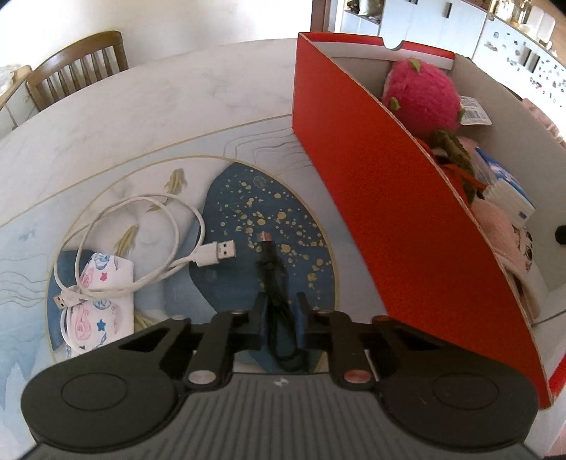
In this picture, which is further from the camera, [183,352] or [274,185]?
[274,185]

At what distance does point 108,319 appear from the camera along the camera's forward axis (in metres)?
0.157

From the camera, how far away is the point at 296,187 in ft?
0.739

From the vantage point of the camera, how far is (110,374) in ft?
0.169

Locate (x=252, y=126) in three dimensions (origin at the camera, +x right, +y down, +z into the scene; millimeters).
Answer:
(-29, -118, 268)

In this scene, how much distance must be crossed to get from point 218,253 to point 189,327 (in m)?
0.088

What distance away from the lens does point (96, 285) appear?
0.561ft

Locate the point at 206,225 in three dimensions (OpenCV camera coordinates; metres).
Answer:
(-0.058, -0.008, 0.204)

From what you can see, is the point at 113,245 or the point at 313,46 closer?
the point at 313,46

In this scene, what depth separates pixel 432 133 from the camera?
0.196m

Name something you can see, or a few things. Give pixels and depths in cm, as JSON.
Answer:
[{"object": "printed pouch", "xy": [103, 311], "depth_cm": 16.0}, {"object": "red cardboard box", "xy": [389, 212], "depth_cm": 13.7}, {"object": "desk", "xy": [142, 117], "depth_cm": 28.4}]

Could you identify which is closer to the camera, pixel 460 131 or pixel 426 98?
pixel 426 98

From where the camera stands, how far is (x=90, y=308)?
0.160m

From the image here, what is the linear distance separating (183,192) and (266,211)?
0.077 m

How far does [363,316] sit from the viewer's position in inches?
6.67

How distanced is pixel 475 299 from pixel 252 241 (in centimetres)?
15.3

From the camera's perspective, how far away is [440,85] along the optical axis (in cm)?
17.5

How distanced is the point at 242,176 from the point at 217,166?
0.091 feet
